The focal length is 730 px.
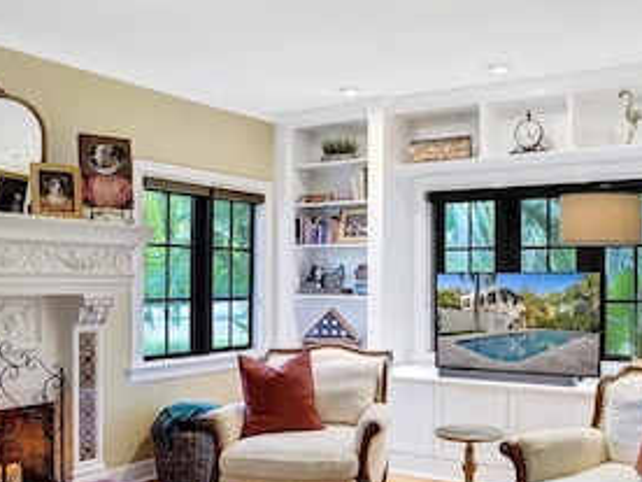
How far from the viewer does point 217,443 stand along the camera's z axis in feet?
12.6

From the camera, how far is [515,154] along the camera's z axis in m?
4.64

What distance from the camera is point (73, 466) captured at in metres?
4.17

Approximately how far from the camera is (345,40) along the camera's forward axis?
155 inches

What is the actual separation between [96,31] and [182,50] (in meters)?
0.46

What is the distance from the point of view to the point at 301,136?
232 inches

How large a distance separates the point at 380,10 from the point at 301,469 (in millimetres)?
2248

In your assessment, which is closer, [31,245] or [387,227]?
[31,245]

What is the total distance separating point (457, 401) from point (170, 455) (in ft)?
5.85

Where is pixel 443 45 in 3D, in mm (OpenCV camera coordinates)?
(678, -1062, 3958)

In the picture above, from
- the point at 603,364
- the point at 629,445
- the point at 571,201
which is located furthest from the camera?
the point at 603,364

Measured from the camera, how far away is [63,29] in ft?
12.9

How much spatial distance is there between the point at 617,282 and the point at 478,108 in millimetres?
1542

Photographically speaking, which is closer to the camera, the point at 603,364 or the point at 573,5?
the point at 573,5

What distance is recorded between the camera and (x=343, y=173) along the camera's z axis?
5.76 meters

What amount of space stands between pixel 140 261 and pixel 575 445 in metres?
2.89

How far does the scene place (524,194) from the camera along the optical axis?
489cm

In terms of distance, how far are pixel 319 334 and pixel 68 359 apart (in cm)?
195

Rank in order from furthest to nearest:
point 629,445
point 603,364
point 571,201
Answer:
point 603,364 → point 571,201 → point 629,445

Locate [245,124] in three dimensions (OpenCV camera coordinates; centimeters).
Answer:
(-53, -86, 556)

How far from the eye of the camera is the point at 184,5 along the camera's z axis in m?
3.51

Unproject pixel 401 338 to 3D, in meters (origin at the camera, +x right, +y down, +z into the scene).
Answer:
(0.60, 0.71, 5.24)

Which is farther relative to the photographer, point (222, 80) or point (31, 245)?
point (222, 80)
